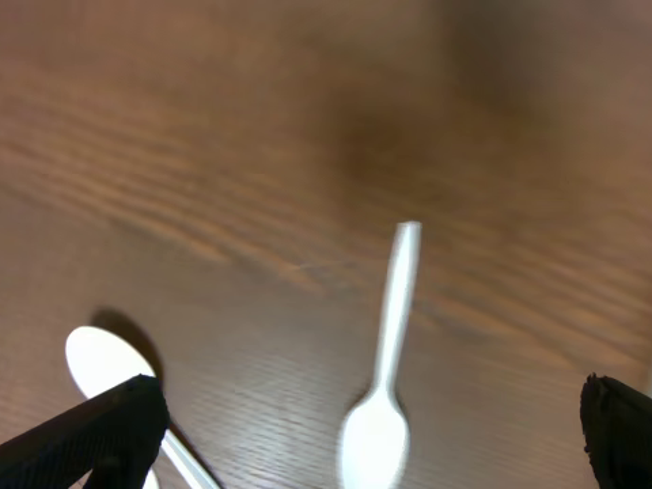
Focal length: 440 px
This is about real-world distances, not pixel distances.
Pixel 557,424 and pixel 295,444 sit about 16.1 cm from each other.
The distance from the camera to pixel 557,424 is 25.7 cm.
The straight-line distance between pixel 412,170 and pixel 484,139 is 5.1 cm.
The distance from the camera to pixel 29,442 is 6.8 cm.
